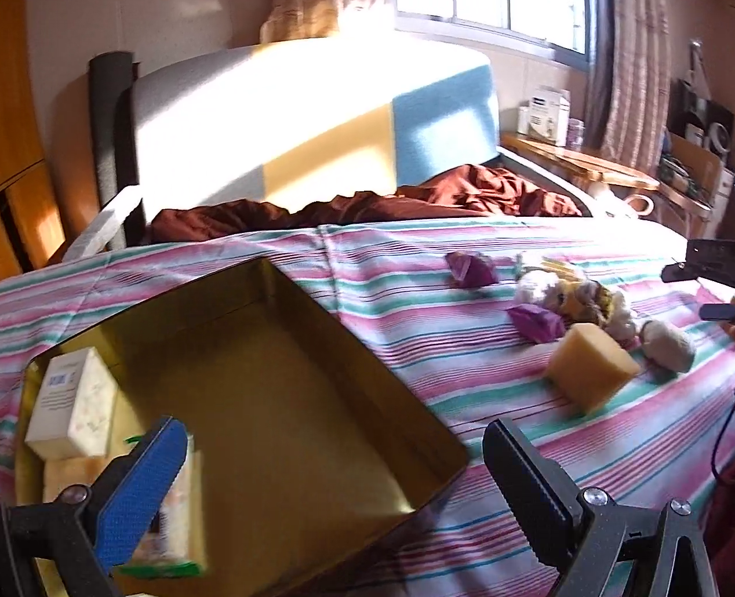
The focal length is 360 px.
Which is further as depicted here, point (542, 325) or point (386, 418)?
point (542, 325)

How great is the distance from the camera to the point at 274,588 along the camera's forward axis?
152 millimetres

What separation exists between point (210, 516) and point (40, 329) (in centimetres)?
37.9

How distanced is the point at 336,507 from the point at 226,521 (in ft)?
0.241

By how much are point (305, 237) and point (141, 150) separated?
74.2 cm

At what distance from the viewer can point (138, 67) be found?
2.704ft

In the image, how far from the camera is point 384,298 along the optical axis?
1.261 ft

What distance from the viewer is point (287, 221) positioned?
21.91 inches

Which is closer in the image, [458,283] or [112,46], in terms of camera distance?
[458,283]

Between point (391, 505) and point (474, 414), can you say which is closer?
point (391, 505)

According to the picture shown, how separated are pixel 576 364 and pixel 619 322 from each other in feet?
0.459

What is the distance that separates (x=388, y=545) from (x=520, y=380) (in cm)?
18.9

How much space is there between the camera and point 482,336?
334 millimetres

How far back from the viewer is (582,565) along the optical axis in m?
0.043

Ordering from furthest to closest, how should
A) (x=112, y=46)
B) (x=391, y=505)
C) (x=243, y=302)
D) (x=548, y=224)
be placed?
(x=112, y=46) → (x=548, y=224) → (x=243, y=302) → (x=391, y=505)

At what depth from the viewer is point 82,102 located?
831 mm

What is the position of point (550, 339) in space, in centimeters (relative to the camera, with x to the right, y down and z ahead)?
(17.1, 3.6, 29.9)

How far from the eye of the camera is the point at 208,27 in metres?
0.856

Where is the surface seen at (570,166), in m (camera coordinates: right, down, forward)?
(0.669, -0.434, 0.971)

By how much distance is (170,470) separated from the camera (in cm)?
8.6

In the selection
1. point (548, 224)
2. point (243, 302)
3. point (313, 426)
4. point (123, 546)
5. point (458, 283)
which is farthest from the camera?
point (548, 224)

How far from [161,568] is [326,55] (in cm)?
111.6

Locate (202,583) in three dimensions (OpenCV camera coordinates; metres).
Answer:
(-0.095, 0.173, 0.146)
